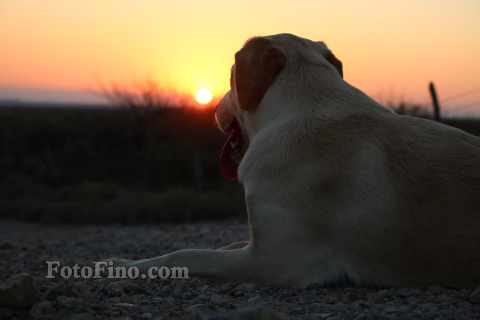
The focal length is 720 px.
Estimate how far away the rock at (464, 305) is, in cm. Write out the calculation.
Edge pixels: (457, 302), (471, 307)
Real span ≈ 2.0 cm
Apparent span = √((471 - 457)² + (307 - 302)²) = 15 px
Distance = focal length × real span / apparent span = 720 × 2.0 / 15 = 96.0 cm
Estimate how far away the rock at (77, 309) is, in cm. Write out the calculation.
Edge pixels: (67, 308), (86, 309)
Real span ≈ 2.5 cm
Apparent span = √((86 - 67)² + (309 - 308)²) = 19 px
Distance = focal length × real span / apparent span = 720 × 2.5 / 19 = 94.7 cm
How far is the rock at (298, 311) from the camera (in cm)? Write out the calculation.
Edge pixels: (289, 312), (304, 311)
Real span ≈ 2.1 cm
Apparent span = √((304 - 289)² + (312 - 311)²) = 15 px
Distance = focal length × real span / apparent span = 720 × 2.1 / 15 = 100.8 cm
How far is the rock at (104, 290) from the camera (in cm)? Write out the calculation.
Edge pixels: (96, 289), (110, 289)
Real span ≈ 2.1 cm
Apparent span = 110 - 96 = 14 px
Distance = focal length × real span / apparent span = 720 × 2.1 / 14 = 108.0 cm
